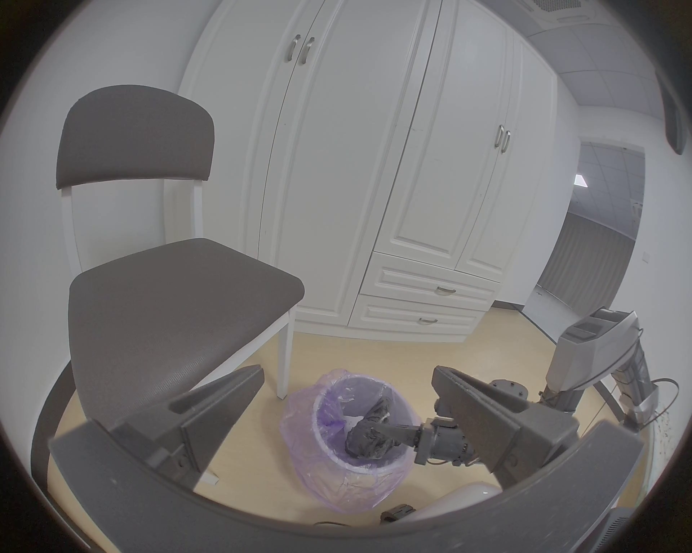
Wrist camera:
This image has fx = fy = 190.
- If I'm looking through this camera, how far away is the spot at (433, 210)?
- It's roughly 623 millimeters from the lens.
- Report the depth value at the spot at (421, 382).
- Somewhere near 715 millimeters.
- From this vantage point, how far off is the spot at (292, 418)?
- Roughly 309 millimeters from the viewpoint.
- depth check: the spot at (245, 195) vs the spot at (414, 373), which is farther
- The farther one is the spot at (414, 373).
- What's the camera's distance to the spot at (398, 206)?
- Depth: 605 millimeters.
- Now find how far the spot at (292, 418) is from the spot at (414, 373).
- Roughly 628 millimeters.
- Does the gap between the lens and the spot at (306, 187) exceed 1000 millimeters?
- No.
